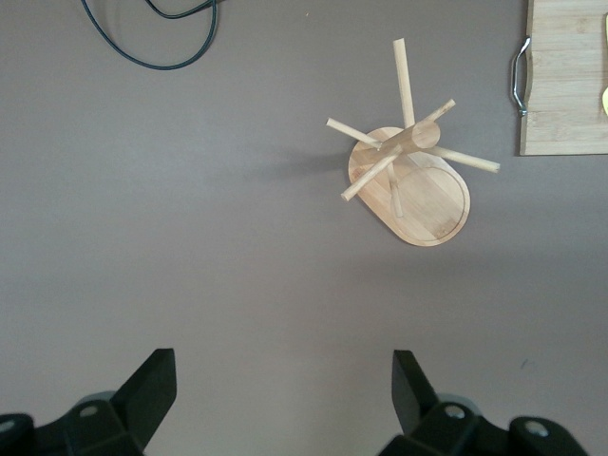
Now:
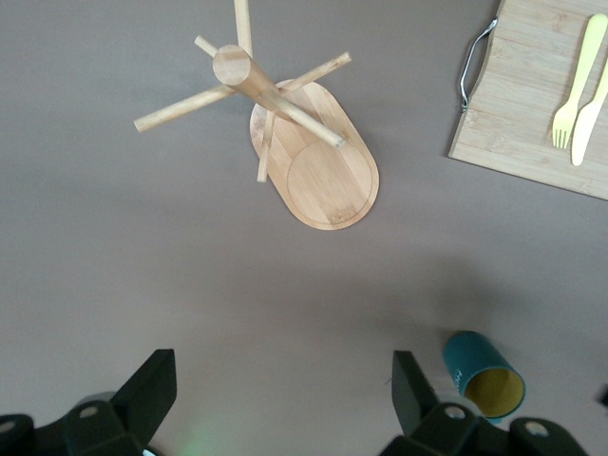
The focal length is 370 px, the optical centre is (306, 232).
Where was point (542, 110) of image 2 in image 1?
[590, 96]
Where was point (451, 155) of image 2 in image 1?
[523, 153]
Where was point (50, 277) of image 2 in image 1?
[199, 356]
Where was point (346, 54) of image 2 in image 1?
[451, 100]
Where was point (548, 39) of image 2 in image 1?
[577, 40]
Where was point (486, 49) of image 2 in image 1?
[527, 62]
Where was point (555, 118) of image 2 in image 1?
[603, 99]
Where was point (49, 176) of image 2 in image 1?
[183, 267]
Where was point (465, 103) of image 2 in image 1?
[523, 108]
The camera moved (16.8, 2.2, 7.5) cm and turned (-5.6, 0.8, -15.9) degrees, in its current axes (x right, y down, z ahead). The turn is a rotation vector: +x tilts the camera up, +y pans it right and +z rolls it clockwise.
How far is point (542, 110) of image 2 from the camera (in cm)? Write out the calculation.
Match in image 1: (590, 96)
Lens distortion: small
With the camera's turn undone = (590, 96) rotated by (5.6, -0.8, 15.9) degrees = (622, 141)
Parallax in x = 622 - 542 = 80 px
Pixels from centre = 622 - 306 = 316 px
Depth = (focal length * move right - pixels from centre * move ahead) / parallax = (370 * 16.8 - 316 * 7.5) / 80 = (6216 - 2370) / 80 = 3846 / 80 = 48.1 cm
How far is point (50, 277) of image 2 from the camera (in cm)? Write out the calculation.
Match in image 1: (199, 356)
Lens distortion: small
With the camera's turn undone = (199, 356) rotated by (5.6, -0.8, 15.9) degrees = (172, 284)
Parallax in x = 172 - 50 = 122 px
Pixels from centre = 172 - 306 = -134 px
Depth = (focal length * move right - pixels from centre * move ahead) / parallax = (370 * 16.8 - (-134) * 7.5) / 122 = (6216 - (-1005)) / 122 = 7221 / 122 = 59.2 cm
